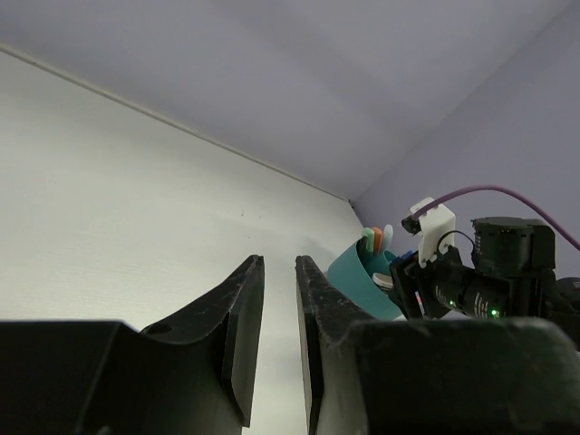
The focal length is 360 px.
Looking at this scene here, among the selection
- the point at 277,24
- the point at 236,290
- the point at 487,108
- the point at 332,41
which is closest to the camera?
the point at 236,290

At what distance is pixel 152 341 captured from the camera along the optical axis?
0.042 m

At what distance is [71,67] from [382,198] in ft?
2.641

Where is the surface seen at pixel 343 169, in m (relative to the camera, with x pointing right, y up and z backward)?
(0.141, 0.145, -0.978)

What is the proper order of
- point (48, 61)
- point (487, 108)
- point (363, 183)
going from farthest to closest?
point (363, 183) → point (487, 108) → point (48, 61)

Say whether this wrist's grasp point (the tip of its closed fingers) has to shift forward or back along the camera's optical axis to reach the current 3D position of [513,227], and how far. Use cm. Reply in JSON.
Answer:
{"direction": "forward", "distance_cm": 20.2}

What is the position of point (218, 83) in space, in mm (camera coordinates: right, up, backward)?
(-139, 262, -666)

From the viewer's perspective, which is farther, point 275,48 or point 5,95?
point 275,48

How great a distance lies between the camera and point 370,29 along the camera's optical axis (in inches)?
27.13

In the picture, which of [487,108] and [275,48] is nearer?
[275,48]

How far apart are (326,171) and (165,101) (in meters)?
0.455

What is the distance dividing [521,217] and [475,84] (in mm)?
366

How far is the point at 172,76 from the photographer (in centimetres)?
62.6

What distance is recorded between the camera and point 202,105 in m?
0.688

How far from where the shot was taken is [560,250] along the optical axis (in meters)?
0.713

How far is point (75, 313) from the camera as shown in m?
0.320

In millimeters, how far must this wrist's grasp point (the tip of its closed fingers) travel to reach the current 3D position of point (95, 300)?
272

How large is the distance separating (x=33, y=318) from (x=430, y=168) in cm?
91.5

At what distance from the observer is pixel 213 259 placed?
19.34 inches

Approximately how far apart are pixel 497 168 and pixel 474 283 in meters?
0.555

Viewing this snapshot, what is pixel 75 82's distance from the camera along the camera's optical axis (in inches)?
21.77

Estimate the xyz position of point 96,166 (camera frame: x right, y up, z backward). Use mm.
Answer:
(-256, 74, -459)

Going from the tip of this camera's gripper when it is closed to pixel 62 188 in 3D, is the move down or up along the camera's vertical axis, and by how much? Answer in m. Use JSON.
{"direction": "up", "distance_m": 0.055}

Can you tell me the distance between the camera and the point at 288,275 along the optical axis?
1.934 ft

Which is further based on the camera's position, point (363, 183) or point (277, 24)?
point (363, 183)

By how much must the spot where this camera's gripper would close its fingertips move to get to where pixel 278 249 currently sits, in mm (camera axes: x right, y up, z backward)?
(-19, -31, -472)

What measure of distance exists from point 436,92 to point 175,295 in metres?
0.793
